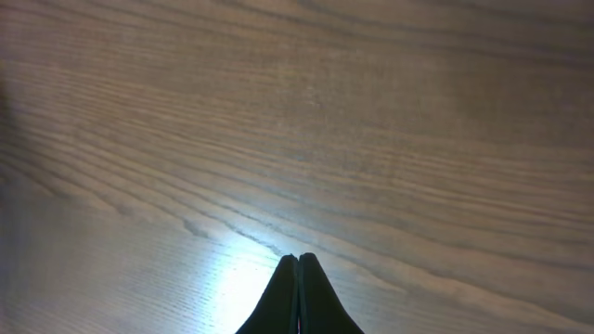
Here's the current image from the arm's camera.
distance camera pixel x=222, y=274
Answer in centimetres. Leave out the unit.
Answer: 28.3
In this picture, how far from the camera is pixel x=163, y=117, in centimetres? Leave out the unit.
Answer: 29.5
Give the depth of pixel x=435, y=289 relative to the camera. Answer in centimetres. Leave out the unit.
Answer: 23.8
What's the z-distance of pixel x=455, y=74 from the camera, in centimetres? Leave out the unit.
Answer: 23.2
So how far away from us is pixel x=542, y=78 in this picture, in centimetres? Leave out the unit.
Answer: 21.8
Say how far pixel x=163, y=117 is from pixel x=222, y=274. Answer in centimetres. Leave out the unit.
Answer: 16.2
